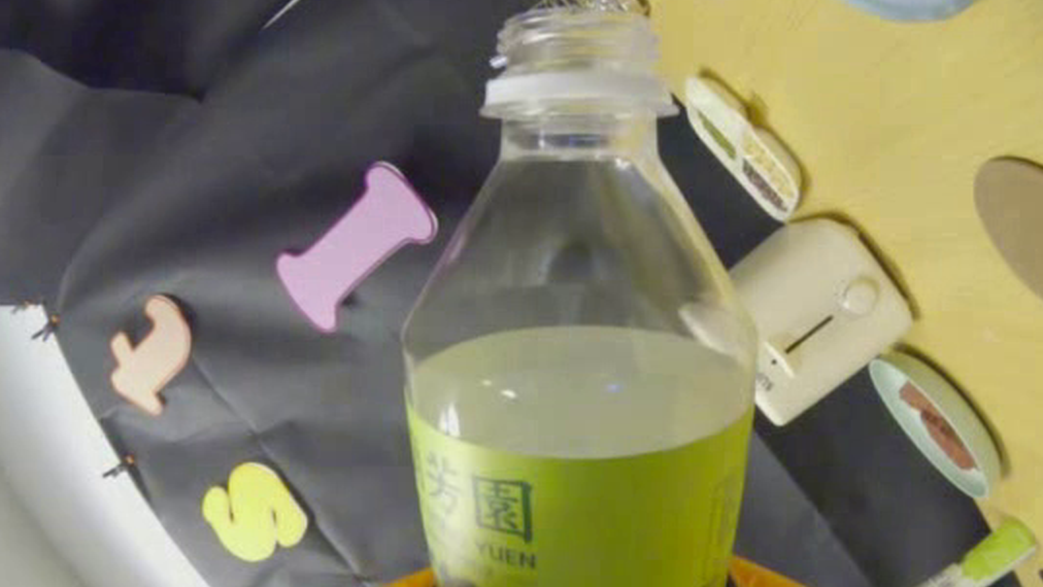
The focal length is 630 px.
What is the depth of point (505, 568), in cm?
9.4
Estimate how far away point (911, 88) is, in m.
0.321
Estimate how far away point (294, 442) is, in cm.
97.5
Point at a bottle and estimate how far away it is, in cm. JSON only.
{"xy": [581, 341], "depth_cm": 9.1}
